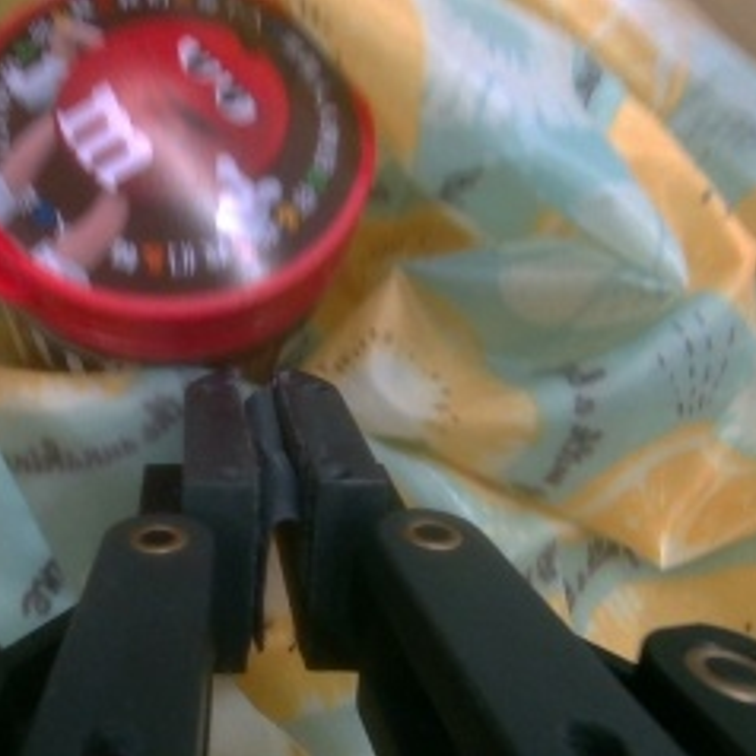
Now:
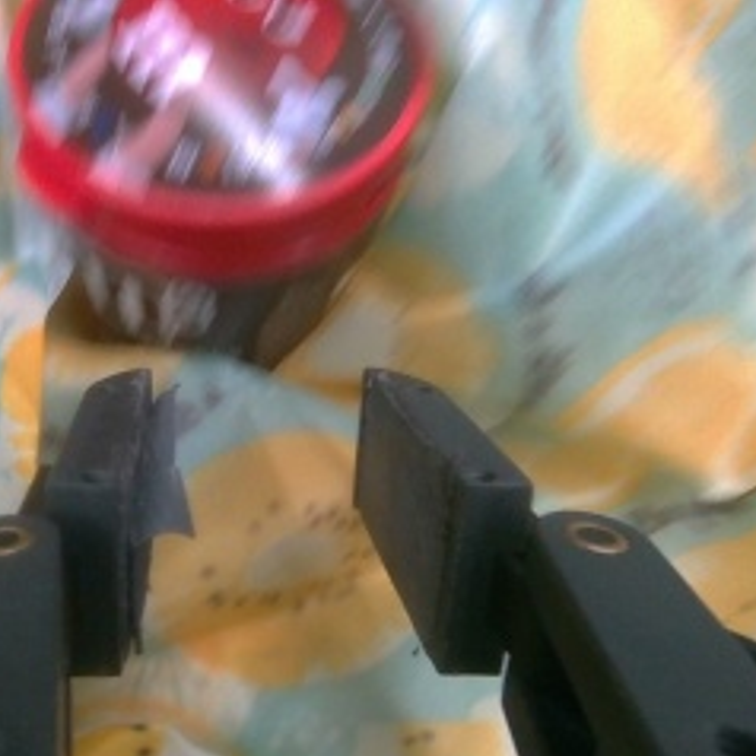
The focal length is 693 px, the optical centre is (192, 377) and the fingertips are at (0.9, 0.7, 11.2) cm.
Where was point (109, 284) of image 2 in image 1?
[50, 347]
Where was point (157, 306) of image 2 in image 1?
[101, 366]
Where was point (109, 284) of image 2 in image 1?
[50, 347]
